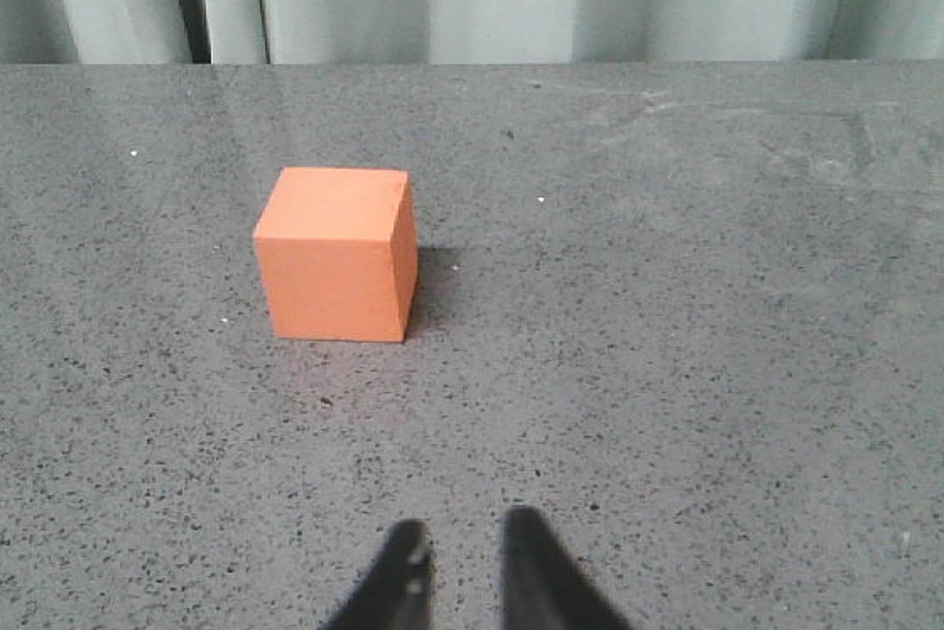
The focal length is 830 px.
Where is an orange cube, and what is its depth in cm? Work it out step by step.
Location: (335, 235)
Opposite edges: (336, 169), (336, 338)
Span in pixels = 338 - 169 = 169 px
Physical span: about 8.0 cm
Distance = focal length * physical span / span in pixels = 830 * 8.0 / 169 = 39.3 cm
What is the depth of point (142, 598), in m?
0.295
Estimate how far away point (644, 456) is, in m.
0.339
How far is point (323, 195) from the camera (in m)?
0.383
